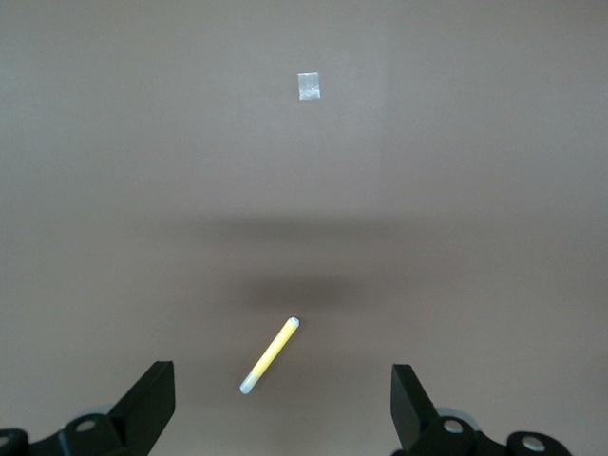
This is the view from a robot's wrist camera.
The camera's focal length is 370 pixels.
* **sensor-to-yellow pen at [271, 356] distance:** 19.6 inches
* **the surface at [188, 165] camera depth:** 17.9 inches
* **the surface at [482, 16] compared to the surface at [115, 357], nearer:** The surface at [482, 16]
